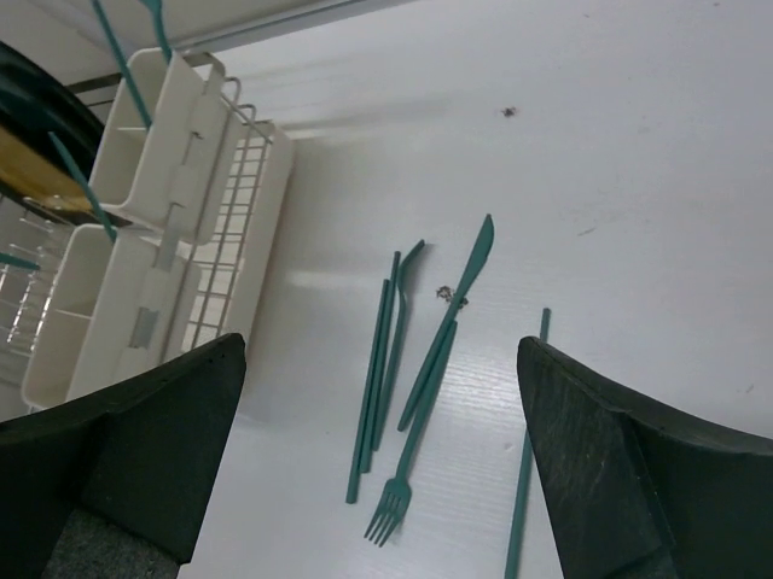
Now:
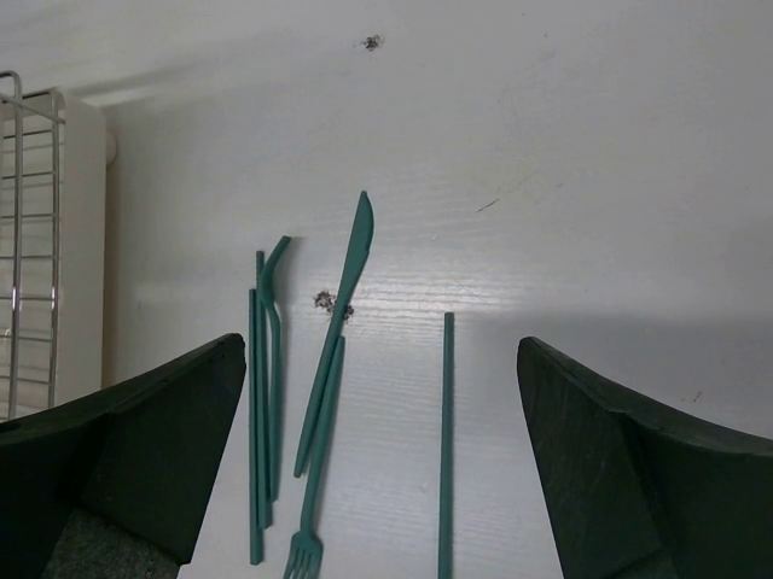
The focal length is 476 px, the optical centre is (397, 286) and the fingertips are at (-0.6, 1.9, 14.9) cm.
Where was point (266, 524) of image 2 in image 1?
[365, 469]
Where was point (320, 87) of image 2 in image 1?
[465, 139]
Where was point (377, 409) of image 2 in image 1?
[477, 380]
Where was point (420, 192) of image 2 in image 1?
[534, 218]
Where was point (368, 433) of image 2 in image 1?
[467, 398]
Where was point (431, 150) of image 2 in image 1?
[546, 189]
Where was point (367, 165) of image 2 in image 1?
[494, 196]
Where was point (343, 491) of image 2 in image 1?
[438, 445]
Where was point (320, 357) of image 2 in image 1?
[435, 336]
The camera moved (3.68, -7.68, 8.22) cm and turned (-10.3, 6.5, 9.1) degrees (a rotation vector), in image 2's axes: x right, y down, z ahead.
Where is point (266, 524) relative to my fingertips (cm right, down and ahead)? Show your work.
Same point in image 1: (365, 469)
Lens distortion: small
Corrected for the turn = (365, 469) rotated by (10.3, -6.5, -9.1) degrees = (335, 385)
Shift in y = 385 - 524 = -139 px
Pixels from centre = 385 - 286 = 99 px
Depth = (focal length * move down - pixels from centre * move ahead) / shift = (476 * (-7.68) - 99 * 8.22) / (-139) = (-3655.68 - 813.78) / (-139) = -4469.46 / (-139) = 32.2 cm
Right of the camera ≈ -9.0 cm
Down from the camera ≈ 16.3 cm
From the fingertips = (right, down, depth) - fingertips = (-9.0, 16.3, 32.2) - (-0.6, 1.9, 14.9) = (-8.4, 14.4, 17.3) cm
Would the fingertips close on that exact spot? no
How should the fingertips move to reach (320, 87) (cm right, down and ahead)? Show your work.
Same point in image 1: (465, 139)
Lens distortion: small
Corrected for the turn = (465, 139) rotated by (10.3, -6.5, -9.1) degrees = (381, 35)
Shift in x = 381 - 320 = 61 px
Pixels from centre = 381 - 397 = -16 px
Depth = (focal length * move right - pixels from centre * move ahead) / shift = (476 * 3.68 - (-16) * 8.22) / 61 = (1751.68 - (-131.52)) / 61 = 1883.2 / 61 = 30.9 cm
Right of the camera = (x - centre x) * depth / focal length = (320 - 397) * 30.9 / 476 = -5.0 cm
Down from the camera = (y - centre y) * depth / focal length = (87 - 286) * 30.9 / 476 = -12.9 cm
From the fingertips = (right, down, depth) - fingertips = (-5.0, -12.9, 30.9) - (-0.6, 1.9, 14.9) = (-4.4, -14.8, 16.0) cm
Would the fingertips close on that exact spot? no
